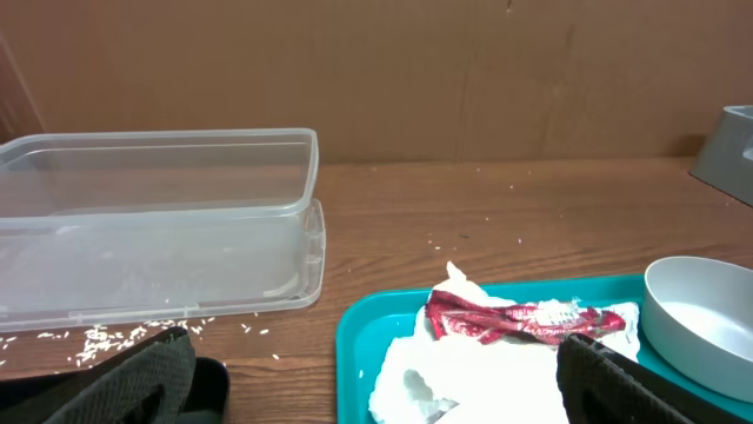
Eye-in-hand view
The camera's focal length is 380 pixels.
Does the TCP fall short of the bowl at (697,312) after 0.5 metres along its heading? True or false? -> false
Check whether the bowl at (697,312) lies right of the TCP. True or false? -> true
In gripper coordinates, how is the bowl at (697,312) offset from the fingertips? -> 0.275 metres to the right, 0.148 metres down, 0.185 metres forward
